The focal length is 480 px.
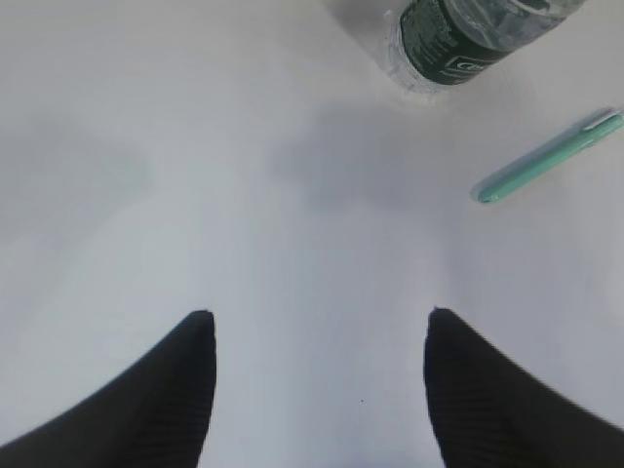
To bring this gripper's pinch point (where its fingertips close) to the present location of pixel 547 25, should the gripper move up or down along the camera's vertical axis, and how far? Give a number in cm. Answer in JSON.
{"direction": "up", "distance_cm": 12.0}

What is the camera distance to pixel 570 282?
33.4 cm

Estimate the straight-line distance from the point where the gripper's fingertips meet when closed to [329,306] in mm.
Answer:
180

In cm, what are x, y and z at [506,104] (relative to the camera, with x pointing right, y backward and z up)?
(13.3, -33.2, 7.8)

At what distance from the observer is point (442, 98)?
323 mm

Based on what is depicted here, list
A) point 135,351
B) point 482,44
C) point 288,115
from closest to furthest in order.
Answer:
point 482,44 < point 135,351 < point 288,115

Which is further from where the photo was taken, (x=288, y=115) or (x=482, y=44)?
(x=288, y=115)

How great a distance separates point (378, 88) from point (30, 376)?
26.6 centimetres

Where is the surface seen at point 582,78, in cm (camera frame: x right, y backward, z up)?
(19.2, -34.5, 10.0)

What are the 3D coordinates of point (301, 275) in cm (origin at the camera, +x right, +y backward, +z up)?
(-0.7, -29.6, -3.5)

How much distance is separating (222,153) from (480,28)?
156 millimetres

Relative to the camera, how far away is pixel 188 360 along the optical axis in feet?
0.32

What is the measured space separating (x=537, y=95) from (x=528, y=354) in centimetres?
17.8

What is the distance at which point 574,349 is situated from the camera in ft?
1.09

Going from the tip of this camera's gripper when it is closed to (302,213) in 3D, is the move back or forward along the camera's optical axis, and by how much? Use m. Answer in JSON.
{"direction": "forward", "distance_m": 0.178}

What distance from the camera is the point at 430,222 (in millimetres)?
315

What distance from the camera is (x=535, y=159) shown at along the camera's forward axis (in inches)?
12.85

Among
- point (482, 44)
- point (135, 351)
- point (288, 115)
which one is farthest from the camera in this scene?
point (288, 115)

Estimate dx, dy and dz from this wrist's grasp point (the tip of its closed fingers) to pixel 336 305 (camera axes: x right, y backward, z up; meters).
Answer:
(0.013, -0.179, -0.023)

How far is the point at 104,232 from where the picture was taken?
275 mm

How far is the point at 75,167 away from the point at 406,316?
0.22 metres

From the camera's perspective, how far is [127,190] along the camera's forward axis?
10.95 inches

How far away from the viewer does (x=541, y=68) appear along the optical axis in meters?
0.34

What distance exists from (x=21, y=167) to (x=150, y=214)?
72mm

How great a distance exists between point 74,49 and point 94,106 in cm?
3.5

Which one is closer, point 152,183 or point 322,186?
point 152,183

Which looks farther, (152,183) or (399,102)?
(399,102)
